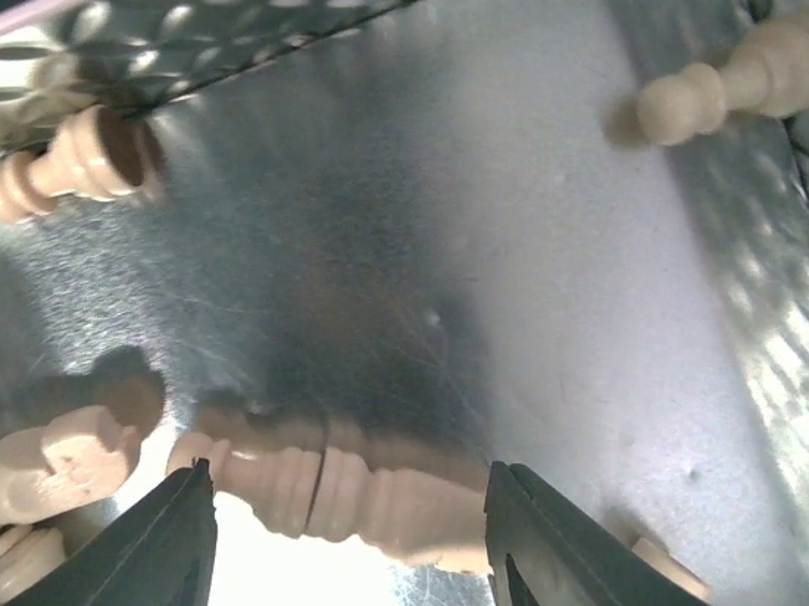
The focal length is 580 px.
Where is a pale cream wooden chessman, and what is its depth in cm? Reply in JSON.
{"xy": [43, 471], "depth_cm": 9.8}
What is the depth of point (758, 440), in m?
0.113
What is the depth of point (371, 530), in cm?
10.8
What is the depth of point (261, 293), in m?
0.111
